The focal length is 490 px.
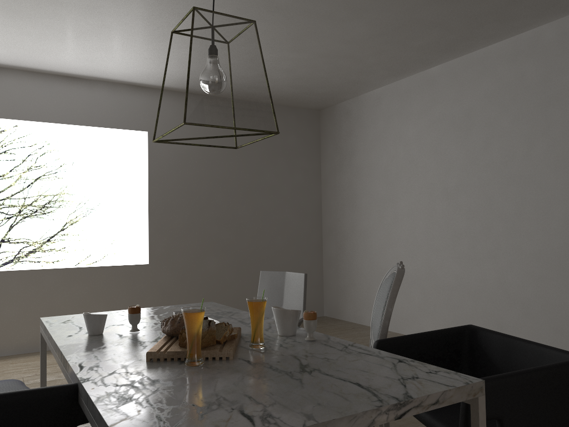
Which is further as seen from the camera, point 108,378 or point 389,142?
point 389,142

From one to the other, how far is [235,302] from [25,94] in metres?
2.72

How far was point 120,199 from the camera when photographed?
16.2ft

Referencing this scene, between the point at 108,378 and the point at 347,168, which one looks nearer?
the point at 108,378

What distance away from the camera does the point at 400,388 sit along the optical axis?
3.91 feet

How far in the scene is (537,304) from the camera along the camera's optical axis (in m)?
3.46

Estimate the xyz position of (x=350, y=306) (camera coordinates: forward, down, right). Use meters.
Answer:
(5.24, 0.99, 0.71)

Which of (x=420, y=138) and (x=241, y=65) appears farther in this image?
(x=420, y=138)

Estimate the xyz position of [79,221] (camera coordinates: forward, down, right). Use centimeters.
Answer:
(474, 7, -197)

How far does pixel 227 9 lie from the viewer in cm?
311

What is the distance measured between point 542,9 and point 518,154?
3.19 ft

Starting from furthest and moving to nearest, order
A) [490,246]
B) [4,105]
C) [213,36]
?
1. [4,105]
2. [490,246]
3. [213,36]

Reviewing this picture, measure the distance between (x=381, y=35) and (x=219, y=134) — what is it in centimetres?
210

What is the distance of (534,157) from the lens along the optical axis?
11.4ft

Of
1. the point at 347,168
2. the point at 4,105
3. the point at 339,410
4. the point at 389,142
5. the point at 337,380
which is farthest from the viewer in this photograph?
the point at 347,168

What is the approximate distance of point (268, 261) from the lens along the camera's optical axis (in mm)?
5312

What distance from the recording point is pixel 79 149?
187 inches

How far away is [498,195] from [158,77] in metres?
3.03

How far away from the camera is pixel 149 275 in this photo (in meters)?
4.65

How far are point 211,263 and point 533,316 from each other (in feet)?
9.57

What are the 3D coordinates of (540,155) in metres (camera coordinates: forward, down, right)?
(3.44, -0.41, 1.79)

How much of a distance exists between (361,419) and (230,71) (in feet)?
3.31

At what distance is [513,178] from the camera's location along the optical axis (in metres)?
3.62
